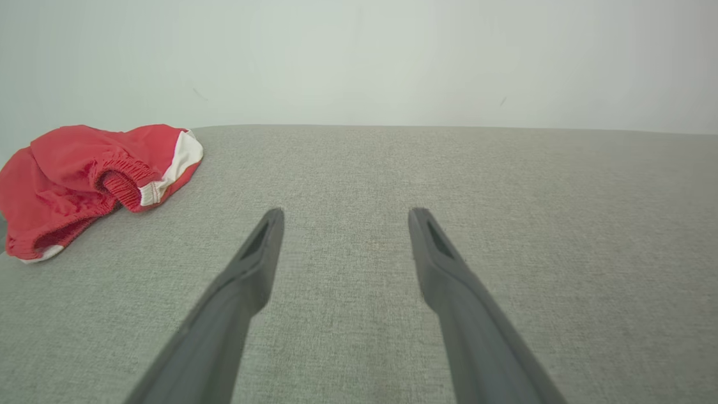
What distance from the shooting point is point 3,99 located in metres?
0.579

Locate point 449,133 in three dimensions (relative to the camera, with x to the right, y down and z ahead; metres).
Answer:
(0.120, -0.092, 0.426)

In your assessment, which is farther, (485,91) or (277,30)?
(485,91)

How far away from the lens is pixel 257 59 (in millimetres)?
550

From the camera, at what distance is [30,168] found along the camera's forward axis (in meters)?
0.295

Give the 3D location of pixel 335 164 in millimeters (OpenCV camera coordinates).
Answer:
(-27, -41, 342)

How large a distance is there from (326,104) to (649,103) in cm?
60.5

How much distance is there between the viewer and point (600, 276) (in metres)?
0.218

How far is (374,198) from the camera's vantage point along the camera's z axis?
0.287m

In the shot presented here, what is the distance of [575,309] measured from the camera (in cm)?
20.0

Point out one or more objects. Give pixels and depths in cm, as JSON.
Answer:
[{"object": "shorts", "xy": [81, 182], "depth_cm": 27.4}]

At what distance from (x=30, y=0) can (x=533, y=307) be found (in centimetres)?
85.8

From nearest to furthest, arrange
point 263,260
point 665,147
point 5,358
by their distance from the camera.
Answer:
1. point 263,260
2. point 5,358
3. point 665,147

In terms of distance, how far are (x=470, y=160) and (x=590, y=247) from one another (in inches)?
5.78

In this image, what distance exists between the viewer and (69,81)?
56.5cm

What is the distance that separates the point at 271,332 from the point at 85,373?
0.114 meters

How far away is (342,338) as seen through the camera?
18.7cm

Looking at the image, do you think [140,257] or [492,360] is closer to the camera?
[492,360]
